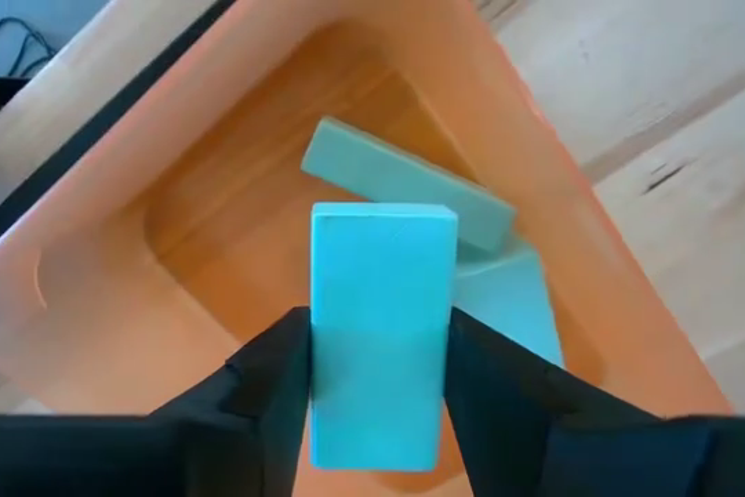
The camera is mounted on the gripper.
what move, relative to the hand itself, reaches the orange bin near (73,247)
Reply in plain English. The arm brings its fingertips to the orange bin near (73,247) by translating the gripper 8.8 cm to the left, 1.2 cm up and 2.6 cm forward.
Distance between end-effector fingertips and the teal block near (382,333)? Reply in plain English. The separation between the fingertips and the teal block near (382,333) measures 1.6 cm.
